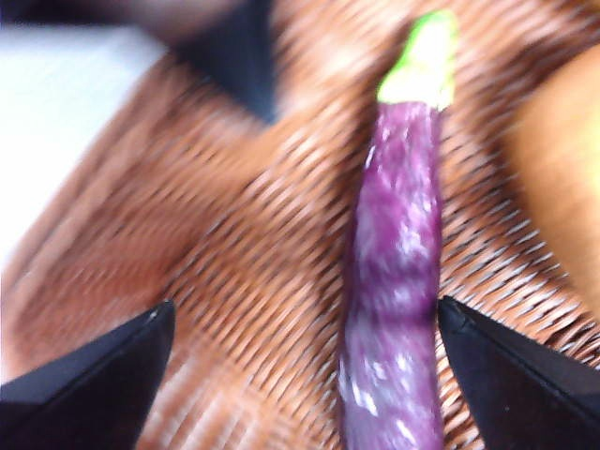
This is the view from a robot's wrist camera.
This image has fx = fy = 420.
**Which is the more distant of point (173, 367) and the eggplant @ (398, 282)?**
point (173, 367)

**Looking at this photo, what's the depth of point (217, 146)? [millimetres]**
165 millimeters

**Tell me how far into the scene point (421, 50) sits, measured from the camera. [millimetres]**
152 millimeters

